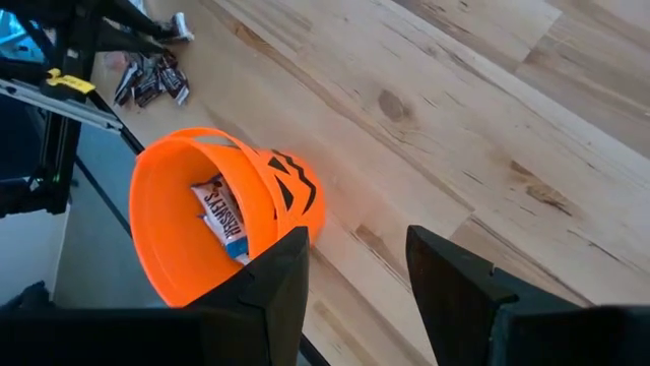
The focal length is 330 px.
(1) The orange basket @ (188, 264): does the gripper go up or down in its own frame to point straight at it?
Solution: down
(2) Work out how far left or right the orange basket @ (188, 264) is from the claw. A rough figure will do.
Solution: left: 14 cm
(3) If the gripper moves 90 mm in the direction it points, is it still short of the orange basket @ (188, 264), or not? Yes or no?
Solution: yes
